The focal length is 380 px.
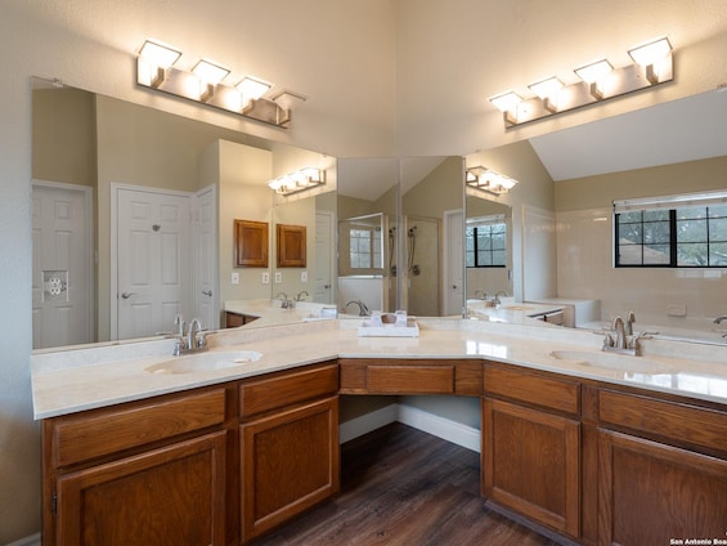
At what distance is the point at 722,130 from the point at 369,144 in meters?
2.08

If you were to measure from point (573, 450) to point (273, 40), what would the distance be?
2797 mm

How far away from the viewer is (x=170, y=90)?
1.98 m

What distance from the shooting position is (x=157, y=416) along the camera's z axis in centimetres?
138

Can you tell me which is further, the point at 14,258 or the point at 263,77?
the point at 263,77

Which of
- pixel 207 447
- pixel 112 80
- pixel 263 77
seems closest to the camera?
pixel 207 447

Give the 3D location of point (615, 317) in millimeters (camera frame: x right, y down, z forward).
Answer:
(1310, 230, 1936)

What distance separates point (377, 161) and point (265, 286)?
1.21 meters

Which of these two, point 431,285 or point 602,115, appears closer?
point 602,115

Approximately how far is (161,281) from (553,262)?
2.17 meters

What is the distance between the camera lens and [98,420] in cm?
127

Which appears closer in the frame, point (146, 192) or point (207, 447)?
point (207, 447)

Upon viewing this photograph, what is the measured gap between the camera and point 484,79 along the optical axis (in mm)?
2538

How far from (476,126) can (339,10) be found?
133 cm

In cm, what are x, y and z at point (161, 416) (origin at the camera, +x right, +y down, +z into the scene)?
(-74, 52, 139)

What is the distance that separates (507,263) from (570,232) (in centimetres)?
41

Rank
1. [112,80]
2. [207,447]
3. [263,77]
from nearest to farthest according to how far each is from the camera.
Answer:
[207,447] < [112,80] < [263,77]

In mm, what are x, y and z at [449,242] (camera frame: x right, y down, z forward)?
(605, -211, 2621)

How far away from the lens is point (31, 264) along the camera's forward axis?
1.60m

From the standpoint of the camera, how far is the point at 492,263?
2473 millimetres

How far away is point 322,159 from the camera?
2696 millimetres

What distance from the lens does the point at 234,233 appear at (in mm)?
2217

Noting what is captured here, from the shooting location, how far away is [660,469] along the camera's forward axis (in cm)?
139
